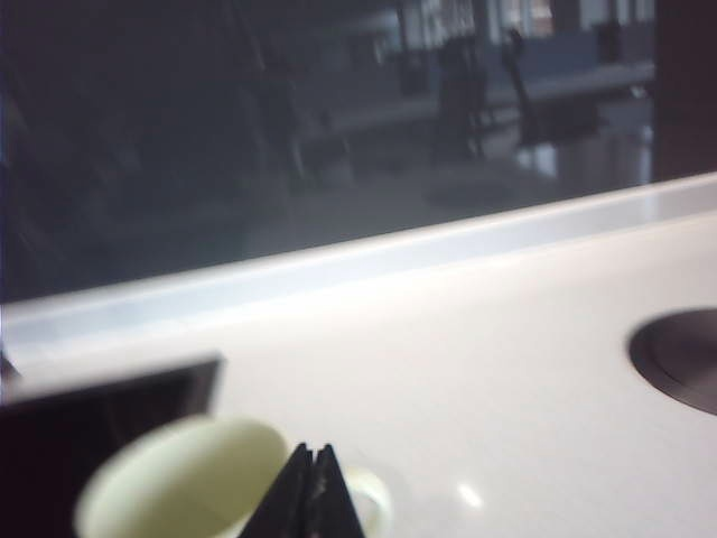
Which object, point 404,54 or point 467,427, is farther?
point 404,54

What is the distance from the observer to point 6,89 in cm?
53.9

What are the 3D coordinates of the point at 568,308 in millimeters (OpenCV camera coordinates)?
(203, 41, 510)

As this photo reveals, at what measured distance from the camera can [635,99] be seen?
63.5 cm

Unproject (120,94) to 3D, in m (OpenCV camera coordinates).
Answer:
(-0.266, -0.188, 0.557)

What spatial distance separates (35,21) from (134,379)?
383 mm

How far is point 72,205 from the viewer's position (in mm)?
582

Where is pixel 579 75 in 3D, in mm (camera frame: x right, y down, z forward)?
(259, -231, 617)

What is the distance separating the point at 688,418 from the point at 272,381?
322 millimetres

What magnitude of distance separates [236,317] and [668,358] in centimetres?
44.3

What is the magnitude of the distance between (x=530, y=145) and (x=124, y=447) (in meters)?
0.54

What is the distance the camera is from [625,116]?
2.097ft

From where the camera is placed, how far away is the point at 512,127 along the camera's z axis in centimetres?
62.5

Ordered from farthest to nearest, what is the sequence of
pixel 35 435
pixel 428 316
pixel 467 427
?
1. pixel 428 316
2. pixel 35 435
3. pixel 467 427

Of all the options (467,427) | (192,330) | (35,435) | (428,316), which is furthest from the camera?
(192,330)

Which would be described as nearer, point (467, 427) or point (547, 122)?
point (467, 427)

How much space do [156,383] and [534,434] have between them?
0.34 meters

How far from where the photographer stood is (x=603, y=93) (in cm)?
62.7

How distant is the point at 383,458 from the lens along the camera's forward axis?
13.55 inches

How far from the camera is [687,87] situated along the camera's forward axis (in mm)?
641

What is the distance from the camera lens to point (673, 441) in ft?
1.06

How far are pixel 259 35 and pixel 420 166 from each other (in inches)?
9.22

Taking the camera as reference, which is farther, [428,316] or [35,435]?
[428,316]
